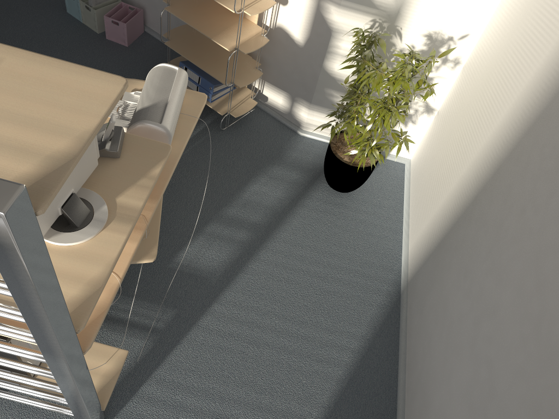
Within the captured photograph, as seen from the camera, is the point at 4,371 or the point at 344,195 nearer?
the point at 4,371

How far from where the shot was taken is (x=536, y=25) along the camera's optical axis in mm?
2041

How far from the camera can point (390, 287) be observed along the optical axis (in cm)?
280

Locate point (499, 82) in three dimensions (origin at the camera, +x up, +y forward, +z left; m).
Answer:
(0.60, 2.27, -1.03)

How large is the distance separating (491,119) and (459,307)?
0.89 metres

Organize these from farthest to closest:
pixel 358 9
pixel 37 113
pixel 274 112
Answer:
pixel 274 112, pixel 358 9, pixel 37 113

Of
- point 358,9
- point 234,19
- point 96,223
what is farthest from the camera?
point 234,19

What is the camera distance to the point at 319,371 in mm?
2408

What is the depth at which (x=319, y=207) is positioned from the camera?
307 centimetres

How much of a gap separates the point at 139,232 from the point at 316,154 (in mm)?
1771

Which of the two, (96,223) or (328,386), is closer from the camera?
(96,223)

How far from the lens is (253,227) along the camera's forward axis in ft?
9.46

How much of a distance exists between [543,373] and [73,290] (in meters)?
1.42

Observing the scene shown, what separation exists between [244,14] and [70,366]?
243cm

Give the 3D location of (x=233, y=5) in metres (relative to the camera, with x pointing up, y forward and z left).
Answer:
(1.14, 2.70, 0.26)

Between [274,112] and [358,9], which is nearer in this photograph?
[358,9]

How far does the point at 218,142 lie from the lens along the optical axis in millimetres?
3264

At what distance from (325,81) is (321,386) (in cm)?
185

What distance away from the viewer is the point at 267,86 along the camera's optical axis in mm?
3435

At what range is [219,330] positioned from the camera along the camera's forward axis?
2446 millimetres

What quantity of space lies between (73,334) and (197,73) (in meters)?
2.24

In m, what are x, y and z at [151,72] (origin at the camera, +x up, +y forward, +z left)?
(0.64, 2.26, 0.60)

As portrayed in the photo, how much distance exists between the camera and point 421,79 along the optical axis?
2.45 m
